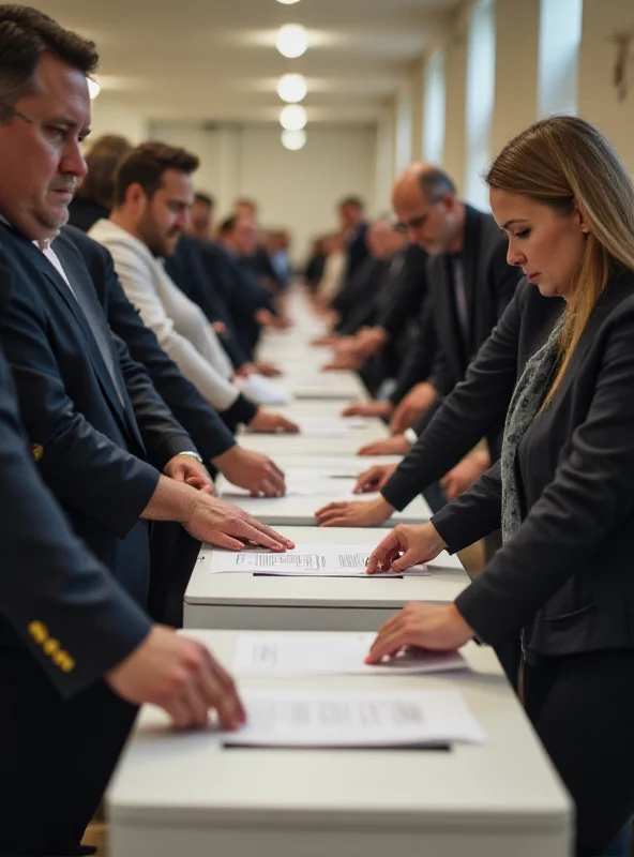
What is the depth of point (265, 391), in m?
4.648
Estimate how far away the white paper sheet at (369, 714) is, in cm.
141.4
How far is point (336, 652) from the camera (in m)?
1.632
